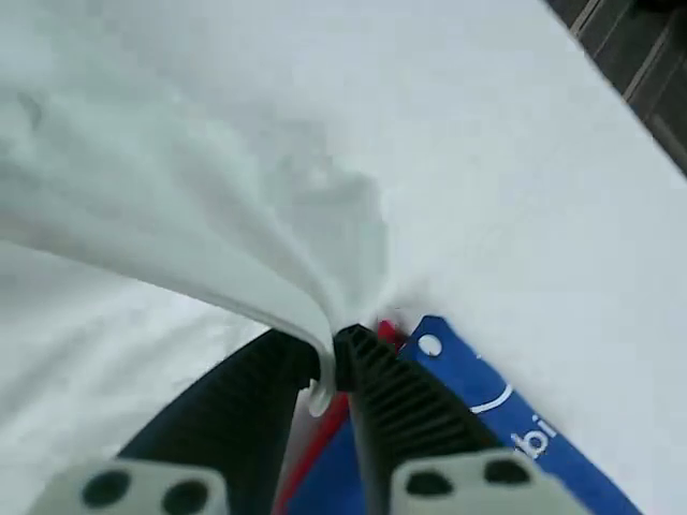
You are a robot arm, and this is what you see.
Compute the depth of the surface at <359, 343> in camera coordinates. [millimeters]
The distance between the lens and the surface at <359, 343> is 122mm.

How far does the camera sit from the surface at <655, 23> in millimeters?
Measured from the camera, the surface at <655, 23> is 1418mm away.

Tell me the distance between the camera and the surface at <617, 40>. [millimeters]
Relative to the camera, the surface at <617, 40> sits at a depth of 1372mm.

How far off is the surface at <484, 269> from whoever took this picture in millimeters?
Measured from the camera, the surface at <484, 269> is 285mm away.

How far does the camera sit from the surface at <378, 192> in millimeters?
The camera is separated from the surface at <378, 192> by 260mm.

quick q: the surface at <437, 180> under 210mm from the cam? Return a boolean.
false

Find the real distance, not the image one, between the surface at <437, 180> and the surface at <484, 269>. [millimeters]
The surface at <484, 269> lies at a distance from the surface at <437, 180> of about 60mm.

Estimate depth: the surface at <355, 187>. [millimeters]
The depth at the surface at <355, 187> is 252mm.

